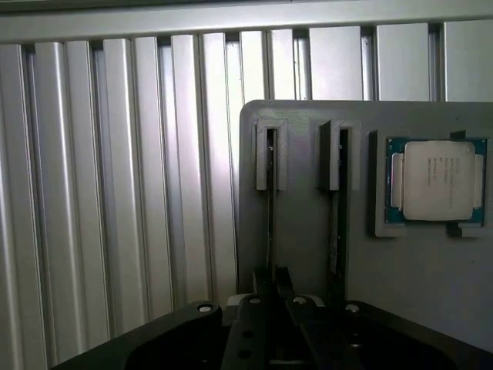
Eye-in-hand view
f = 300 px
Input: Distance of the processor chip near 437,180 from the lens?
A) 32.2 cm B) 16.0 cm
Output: B
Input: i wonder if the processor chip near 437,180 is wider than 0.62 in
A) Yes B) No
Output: A
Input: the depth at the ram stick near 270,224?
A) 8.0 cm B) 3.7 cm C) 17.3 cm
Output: C
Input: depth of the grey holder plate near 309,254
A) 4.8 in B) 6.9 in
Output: B
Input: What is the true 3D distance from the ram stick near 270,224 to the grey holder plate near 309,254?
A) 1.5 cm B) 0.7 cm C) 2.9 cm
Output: C
